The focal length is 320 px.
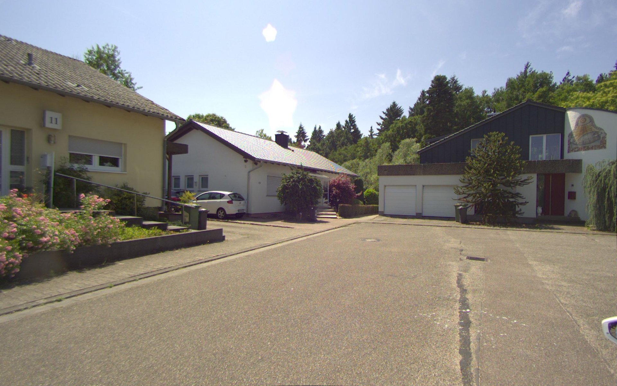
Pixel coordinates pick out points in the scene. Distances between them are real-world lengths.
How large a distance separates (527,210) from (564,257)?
1275 cm

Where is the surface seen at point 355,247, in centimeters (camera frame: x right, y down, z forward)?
(126, 140, 890)

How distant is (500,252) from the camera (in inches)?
348

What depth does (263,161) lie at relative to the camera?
69.7 feet

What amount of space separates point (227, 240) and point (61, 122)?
18.8ft

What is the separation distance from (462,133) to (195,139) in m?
18.9

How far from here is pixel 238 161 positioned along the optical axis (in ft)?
67.4

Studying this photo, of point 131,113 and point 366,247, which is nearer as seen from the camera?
point 366,247

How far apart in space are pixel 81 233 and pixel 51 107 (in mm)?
4869

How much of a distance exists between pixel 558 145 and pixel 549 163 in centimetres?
220

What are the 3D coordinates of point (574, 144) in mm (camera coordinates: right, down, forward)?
(15267, -2830, 18347)

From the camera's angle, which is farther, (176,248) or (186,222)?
(186,222)

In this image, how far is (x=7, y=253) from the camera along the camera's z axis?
493 centimetres

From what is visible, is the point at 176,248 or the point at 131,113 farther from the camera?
the point at 131,113

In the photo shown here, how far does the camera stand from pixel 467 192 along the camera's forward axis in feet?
64.8

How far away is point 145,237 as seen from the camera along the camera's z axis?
7.60 m

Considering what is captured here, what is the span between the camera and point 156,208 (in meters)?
11.9

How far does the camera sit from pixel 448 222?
17.4 m

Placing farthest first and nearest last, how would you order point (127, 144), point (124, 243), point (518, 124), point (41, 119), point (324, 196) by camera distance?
point (324, 196)
point (518, 124)
point (127, 144)
point (41, 119)
point (124, 243)

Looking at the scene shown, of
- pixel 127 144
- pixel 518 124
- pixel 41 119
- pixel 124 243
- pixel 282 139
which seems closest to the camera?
pixel 124 243

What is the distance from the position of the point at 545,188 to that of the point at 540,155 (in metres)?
2.15

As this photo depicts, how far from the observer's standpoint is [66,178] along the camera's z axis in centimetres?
890

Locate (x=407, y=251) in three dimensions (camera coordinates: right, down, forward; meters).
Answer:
(2.58, 1.45, 8.44)
